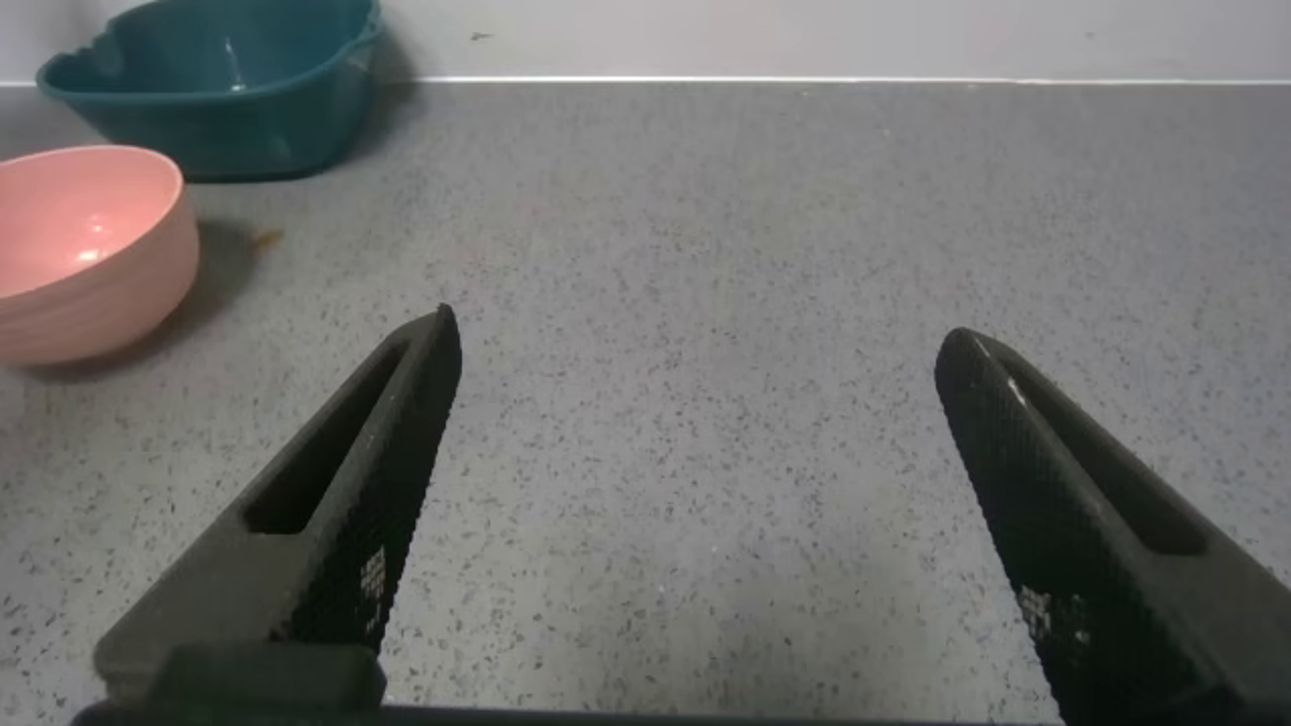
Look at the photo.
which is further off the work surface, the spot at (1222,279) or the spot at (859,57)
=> spot at (859,57)
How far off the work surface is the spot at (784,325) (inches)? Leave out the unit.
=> 0.0
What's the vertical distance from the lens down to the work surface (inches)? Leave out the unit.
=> 9.6
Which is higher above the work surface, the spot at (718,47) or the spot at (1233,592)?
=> spot at (1233,592)
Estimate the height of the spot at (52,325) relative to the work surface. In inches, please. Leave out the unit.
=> 1.7
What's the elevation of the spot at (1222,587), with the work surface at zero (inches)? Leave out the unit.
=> 7.0
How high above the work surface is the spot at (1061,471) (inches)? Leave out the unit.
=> 6.8
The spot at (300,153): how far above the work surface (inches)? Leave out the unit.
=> 0.9
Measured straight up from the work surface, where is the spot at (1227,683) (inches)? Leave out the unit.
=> 7.1
